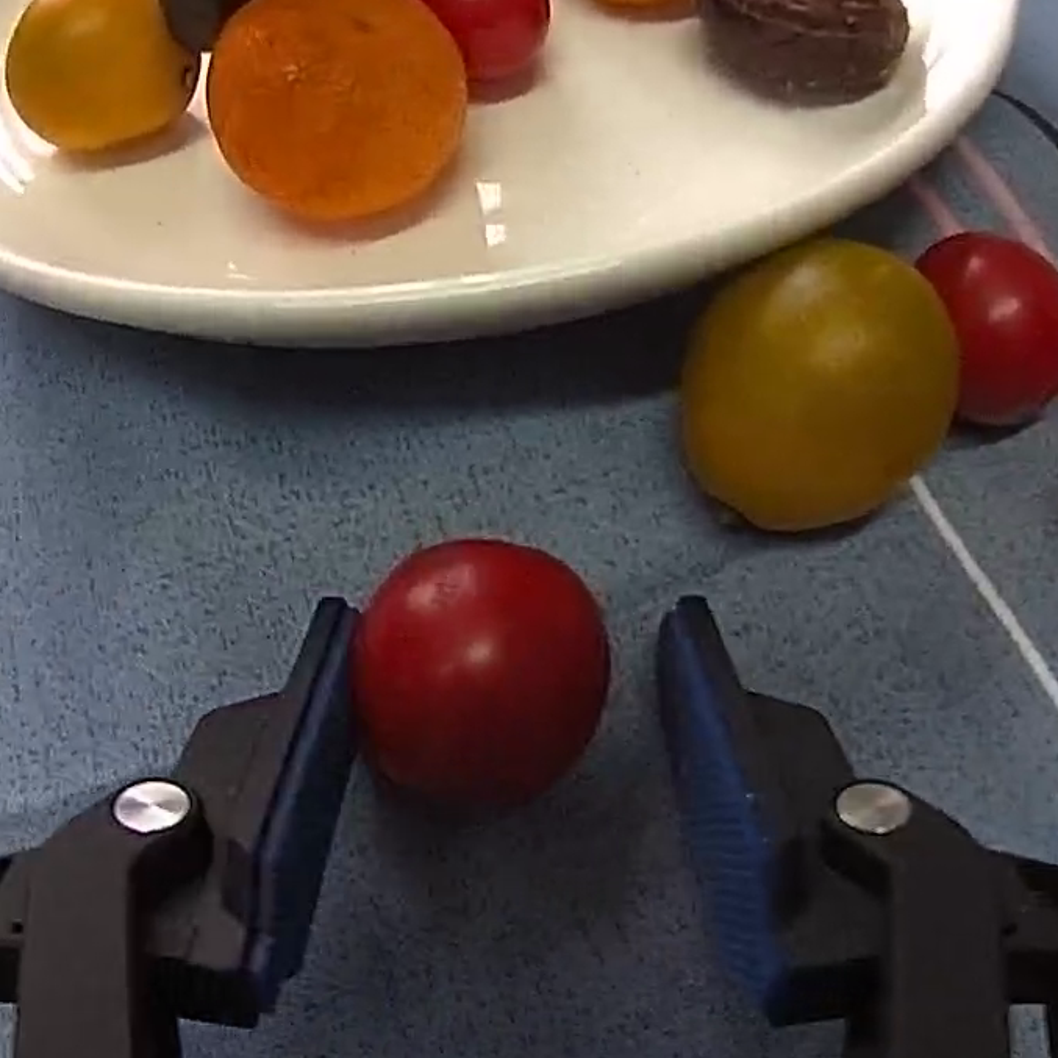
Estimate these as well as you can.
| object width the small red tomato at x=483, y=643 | 3 centimetres |
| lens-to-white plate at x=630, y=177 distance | 17 centimetres |
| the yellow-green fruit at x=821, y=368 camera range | 11 centimetres |
